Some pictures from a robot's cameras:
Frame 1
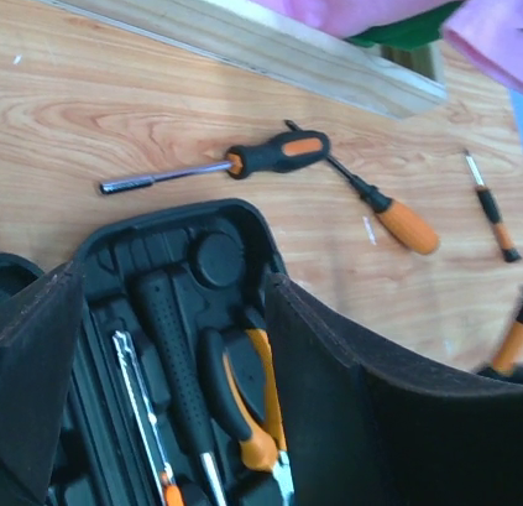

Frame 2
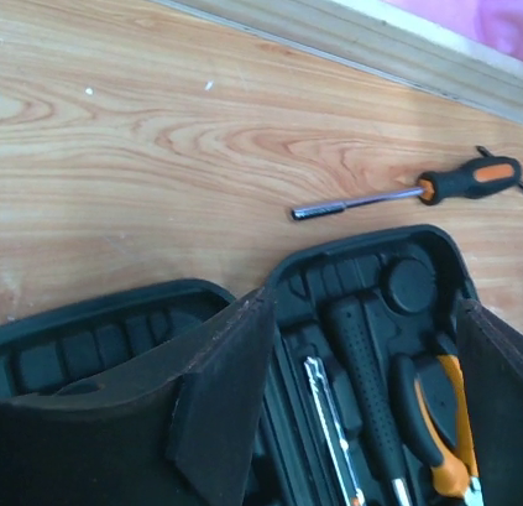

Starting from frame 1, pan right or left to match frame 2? Left
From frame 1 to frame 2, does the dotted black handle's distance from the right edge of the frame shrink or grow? Shrink
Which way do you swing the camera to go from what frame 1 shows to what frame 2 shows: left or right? Left
